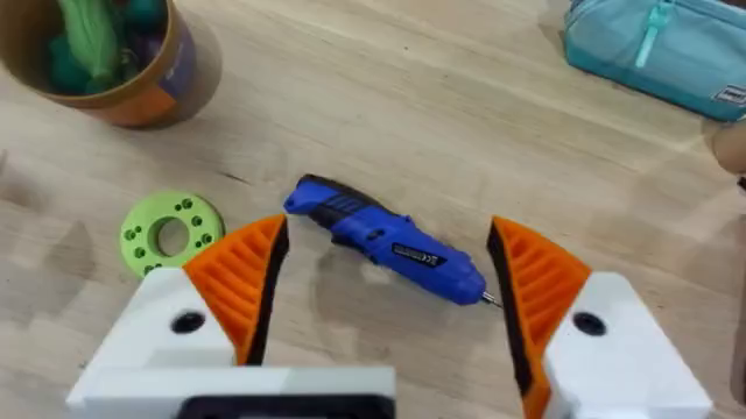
To pick up the screwdriver seen at (391,238), how wide is it across (millimetres)? A rough figure will do. Tell me briefly.
The physical width of the screwdriver seen at (391,238) comes out to 54 mm.
How far away from the viewer does the screwdriver seen at (391,238) sit (millimetres)? A rough figure will do. Tell me briefly.
Looking through the camera, the screwdriver seen at (391,238) is about 386 mm away.
Determine the length of the screwdriver seen at (391,238). Give it in millimetres. A rough figure will do. Tell me briefly.
In real life, the screwdriver seen at (391,238) is about 199 mm long.
